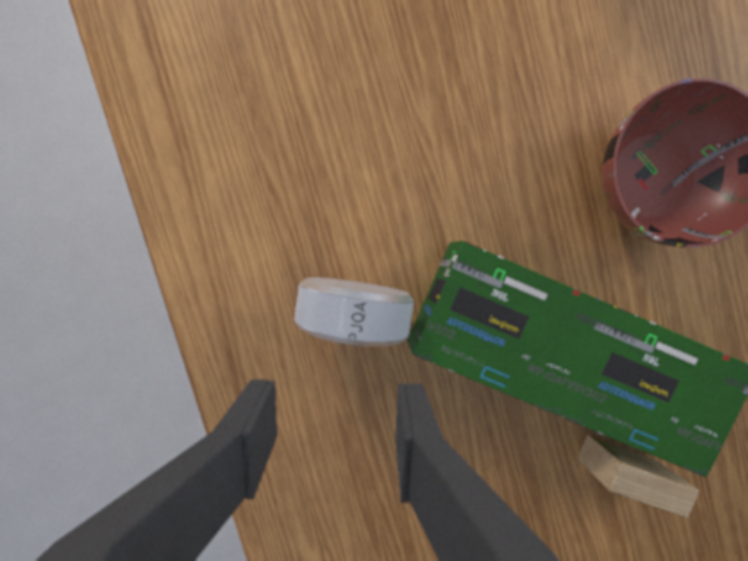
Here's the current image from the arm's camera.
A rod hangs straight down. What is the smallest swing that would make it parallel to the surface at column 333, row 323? 75°.
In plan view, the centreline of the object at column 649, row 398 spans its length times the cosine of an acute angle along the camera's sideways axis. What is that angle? 23°.
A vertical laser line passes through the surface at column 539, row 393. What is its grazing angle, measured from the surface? 90°.
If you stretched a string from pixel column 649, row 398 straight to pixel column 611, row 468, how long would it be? 6 cm.
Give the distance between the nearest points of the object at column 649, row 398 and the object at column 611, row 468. 1 cm.
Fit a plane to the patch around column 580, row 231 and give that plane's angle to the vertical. 90°.
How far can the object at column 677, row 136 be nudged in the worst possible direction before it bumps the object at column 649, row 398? 6 cm.
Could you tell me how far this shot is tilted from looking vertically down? 4°.
